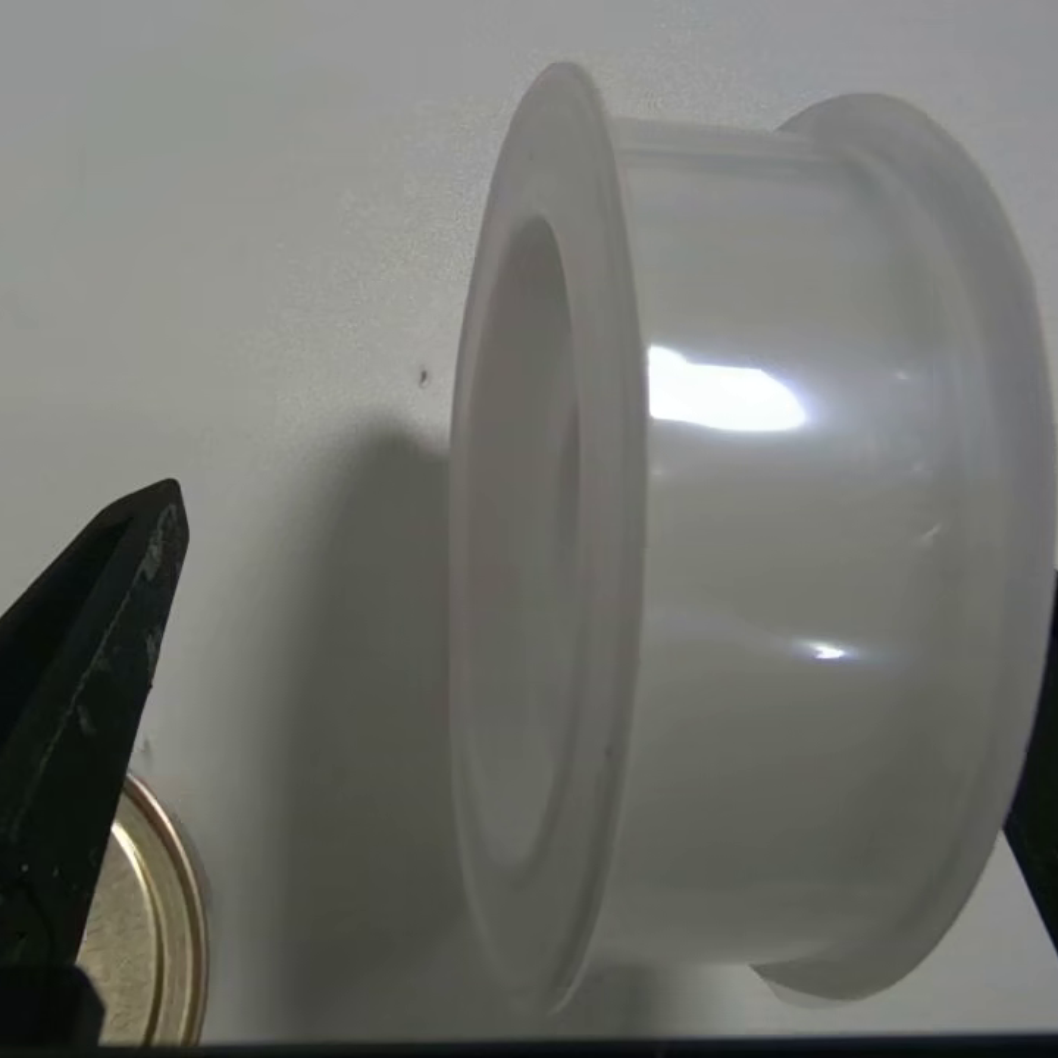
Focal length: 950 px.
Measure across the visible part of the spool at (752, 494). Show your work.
Real size ≈ 8.2 cm
Opposite edges: (752, 131), (752, 966)
Apparent size = 966 - 131 = 835 px
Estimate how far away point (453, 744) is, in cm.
15.8
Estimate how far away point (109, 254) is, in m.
0.180
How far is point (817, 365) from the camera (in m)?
0.077
